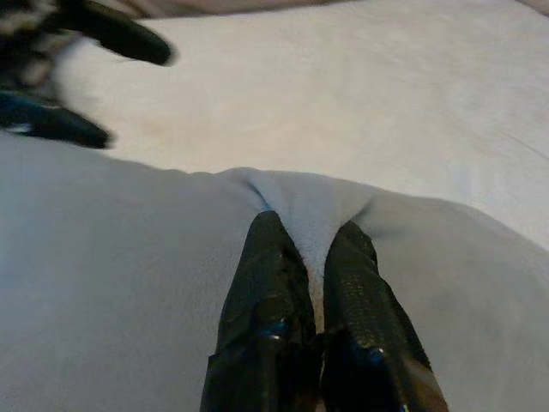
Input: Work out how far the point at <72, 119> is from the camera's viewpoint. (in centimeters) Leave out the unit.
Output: 18.2
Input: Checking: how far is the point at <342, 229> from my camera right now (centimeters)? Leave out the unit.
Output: 8.2
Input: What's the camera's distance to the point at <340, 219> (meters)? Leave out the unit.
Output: 0.085
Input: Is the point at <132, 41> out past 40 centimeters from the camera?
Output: no
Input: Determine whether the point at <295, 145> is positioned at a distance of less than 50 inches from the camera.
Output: yes
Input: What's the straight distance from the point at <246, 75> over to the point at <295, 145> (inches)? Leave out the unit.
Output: 7.8
